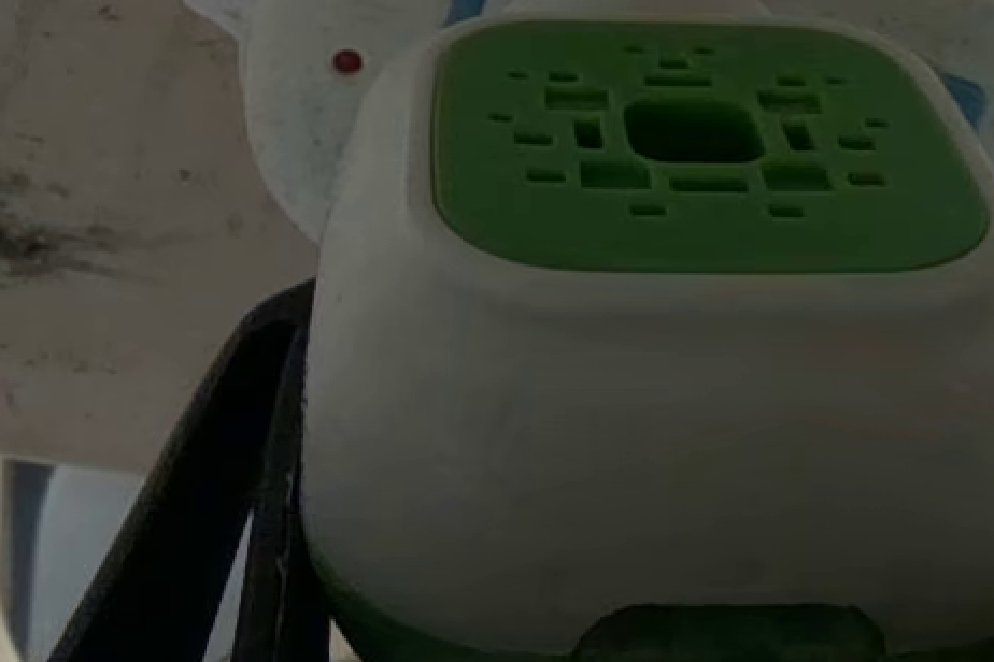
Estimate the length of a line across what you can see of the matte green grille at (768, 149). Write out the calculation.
Real size ≈ 3.7 cm
Opposite edges: (435, 142), (960, 154)
Size in pixels = √((960 − 435)² + (154 − 142)²) = 525 px
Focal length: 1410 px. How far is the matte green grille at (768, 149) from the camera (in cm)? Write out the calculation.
Depth = focal length × real size / size in pixels = 1410 × 3.7 / 525 = 9.9 cm
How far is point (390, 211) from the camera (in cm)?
9.3
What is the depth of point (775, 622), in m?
0.09
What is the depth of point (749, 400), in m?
0.09
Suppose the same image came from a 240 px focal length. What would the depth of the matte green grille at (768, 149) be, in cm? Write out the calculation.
Depth = focal length × real size / size in pixels = 240 × 3.7 / 525 = 1.7 cm
